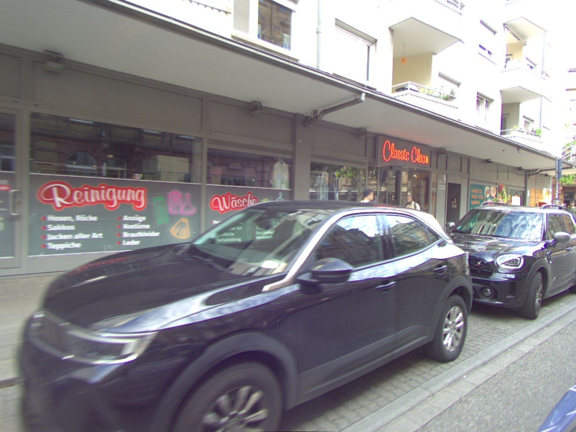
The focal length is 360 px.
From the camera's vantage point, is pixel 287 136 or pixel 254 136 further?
pixel 287 136

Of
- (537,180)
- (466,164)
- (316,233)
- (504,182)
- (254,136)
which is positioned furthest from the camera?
(537,180)

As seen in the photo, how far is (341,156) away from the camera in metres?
9.82

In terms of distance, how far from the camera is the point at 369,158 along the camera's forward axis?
34.7 feet

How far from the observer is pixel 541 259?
15.9ft

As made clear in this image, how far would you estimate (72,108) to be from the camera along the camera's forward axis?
19.3ft

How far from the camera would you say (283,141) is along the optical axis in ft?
28.1

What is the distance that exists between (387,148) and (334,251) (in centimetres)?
723

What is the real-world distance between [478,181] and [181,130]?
42.7ft

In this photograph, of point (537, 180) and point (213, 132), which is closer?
point (213, 132)

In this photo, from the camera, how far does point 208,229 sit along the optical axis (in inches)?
135

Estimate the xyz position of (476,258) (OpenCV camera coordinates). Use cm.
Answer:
(268, 58, 504)

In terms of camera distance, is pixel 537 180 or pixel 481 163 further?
pixel 537 180

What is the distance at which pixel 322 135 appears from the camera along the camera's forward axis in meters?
9.37

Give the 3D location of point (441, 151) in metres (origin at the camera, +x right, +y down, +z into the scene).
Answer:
(5.65, -2.29, 13.03)

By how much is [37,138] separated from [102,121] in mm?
6301

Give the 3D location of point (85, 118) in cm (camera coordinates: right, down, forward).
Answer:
(-335, -155, 595)

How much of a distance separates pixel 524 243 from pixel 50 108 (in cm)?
751

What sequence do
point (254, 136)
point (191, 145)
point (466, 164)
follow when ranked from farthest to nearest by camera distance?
point (466, 164), point (254, 136), point (191, 145)

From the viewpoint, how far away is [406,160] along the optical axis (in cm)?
1157

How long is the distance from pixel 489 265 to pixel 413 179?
8413 millimetres

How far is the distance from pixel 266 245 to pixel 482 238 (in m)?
3.51

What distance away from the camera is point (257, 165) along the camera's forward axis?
9.73 meters
